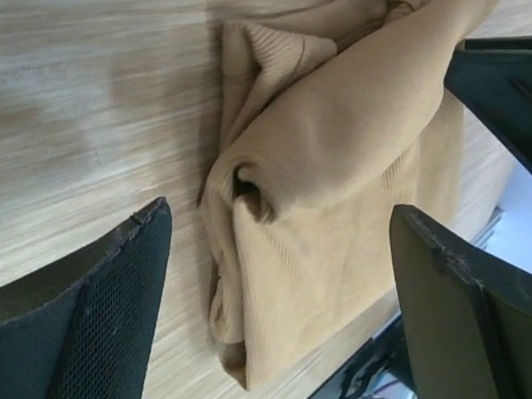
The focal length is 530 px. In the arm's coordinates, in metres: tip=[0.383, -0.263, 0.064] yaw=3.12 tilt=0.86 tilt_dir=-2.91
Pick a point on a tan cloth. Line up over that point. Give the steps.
Tan cloth: at (340, 130)
Where the gripper would land: (173, 135)
Error right in the picture ≈ 0.046 m
Error up in the picture ≈ -0.006 m
Picture right, in the arm's axes = (cos(yaw), sin(yaw)) = (cos(3.12), sin(3.12)) = (-1.000, 0.022)
Picture up, in the arm's axes = (-sin(yaw), cos(yaw)) = (-0.022, -1.000)
Move = error right * picture right + error up * picture up = 0.046 * (-1.000, 0.022) + (-0.006) * (-0.022, -1.000) = (-0.046, 0.007) m
Target = tip + move = (0.383, -0.263) + (-0.046, 0.007) = (0.337, -0.256) m
Length of the move = sqrt((-0.046)^2 + 0.007^2) = 0.047 m
Lined up already (within 0.02 m)? 0.047 >= 0.02, so no
